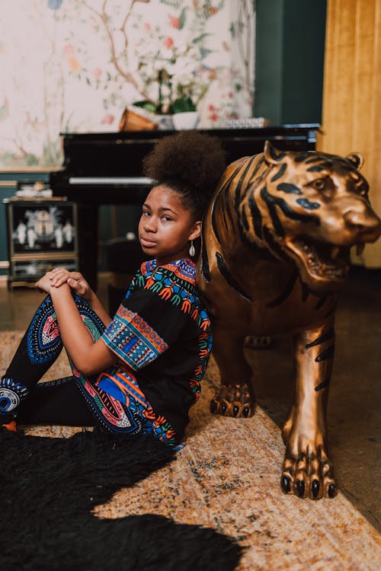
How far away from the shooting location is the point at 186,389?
137 cm

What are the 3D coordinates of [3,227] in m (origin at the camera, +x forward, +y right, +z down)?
(4.52, -1.49, -0.46)

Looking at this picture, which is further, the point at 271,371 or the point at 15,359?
the point at 271,371

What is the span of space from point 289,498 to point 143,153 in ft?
7.72

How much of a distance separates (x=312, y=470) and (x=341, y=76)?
3.52m

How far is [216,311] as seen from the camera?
4.34 ft

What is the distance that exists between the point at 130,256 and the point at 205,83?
253 centimetres

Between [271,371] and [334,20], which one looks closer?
[271,371]

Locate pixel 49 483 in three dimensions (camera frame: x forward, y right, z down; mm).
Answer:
(1186, -293, 414)

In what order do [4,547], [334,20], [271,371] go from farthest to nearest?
1. [334,20]
2. [271,371]
3. [4,547]

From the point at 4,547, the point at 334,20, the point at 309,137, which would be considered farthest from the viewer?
the point at 334,20

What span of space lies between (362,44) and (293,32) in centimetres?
55

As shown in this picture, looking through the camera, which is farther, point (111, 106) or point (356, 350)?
point (111, 106)

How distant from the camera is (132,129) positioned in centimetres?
346

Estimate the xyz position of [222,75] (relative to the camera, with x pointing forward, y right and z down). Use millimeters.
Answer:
(4609, 263, -1703)

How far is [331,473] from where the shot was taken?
1.18 m

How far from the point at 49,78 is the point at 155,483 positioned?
3837 mm

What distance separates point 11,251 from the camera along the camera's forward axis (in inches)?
164

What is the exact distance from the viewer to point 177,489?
1200 mm

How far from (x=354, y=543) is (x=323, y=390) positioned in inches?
12.4

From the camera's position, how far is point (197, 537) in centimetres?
100

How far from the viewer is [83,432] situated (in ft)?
4.63

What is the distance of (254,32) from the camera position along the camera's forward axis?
454 centimetres
